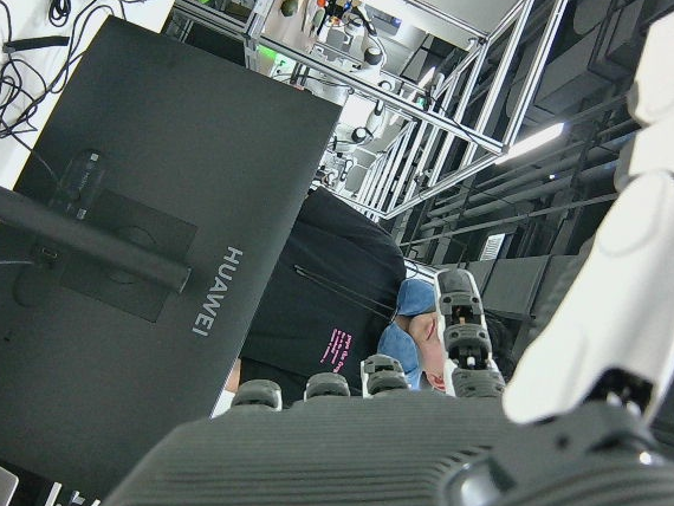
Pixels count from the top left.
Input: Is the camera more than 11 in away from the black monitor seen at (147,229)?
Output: yes
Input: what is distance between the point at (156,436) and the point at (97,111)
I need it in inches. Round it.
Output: 15 in
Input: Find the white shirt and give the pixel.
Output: not visible
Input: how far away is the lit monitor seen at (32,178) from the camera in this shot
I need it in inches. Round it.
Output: no lit monitor in view
